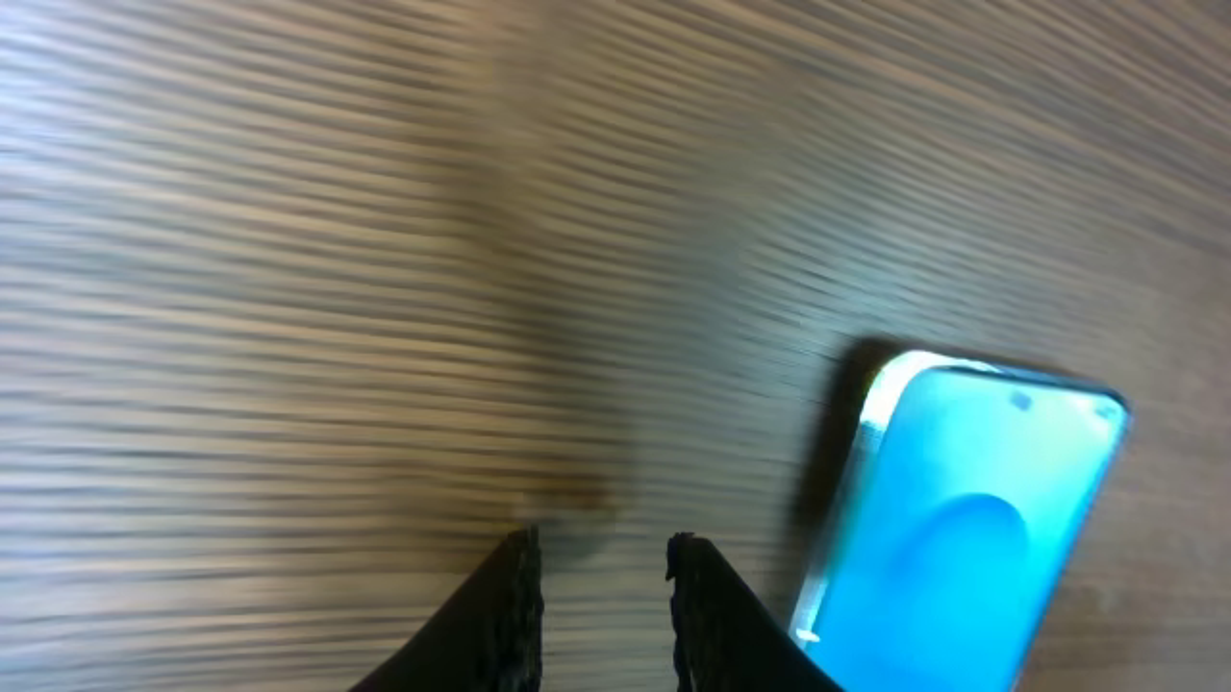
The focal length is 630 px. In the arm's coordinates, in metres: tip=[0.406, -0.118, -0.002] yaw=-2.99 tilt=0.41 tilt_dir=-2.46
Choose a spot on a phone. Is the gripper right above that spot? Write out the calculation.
Phone: pixel (989, 439)
Where the gripper would land: (589, 533)
Gap right in the picture ~ 0.078 m
Gap up in the picture ~ 0.011 m
Picture right, in the arm's axes = (cos(yaw), sin(yaw)) = (cos(-2.99), sin(-2.99)) = (-0.989, -0.151)
Picture up, in the arm's axes = (-sin(yaw), cos(yaw)) = (0.151, -0.989)
Move = gap right * picture right + gap up * picture up = 0.078 * (-0.989, -0.151) + 0.011 * (0.151, -0.989) = (-0.075, -0.023) m
Goal = tip + move = (0.406, -0.118) + (-0.075, -0.023) = (0.331, -0.141) m
Distance to move = sqrt((-0.075)**2 + (-0.023)**2) = 0.078 m
Lined up (within 0.02 m)? 0.078 >= 0.02, so no
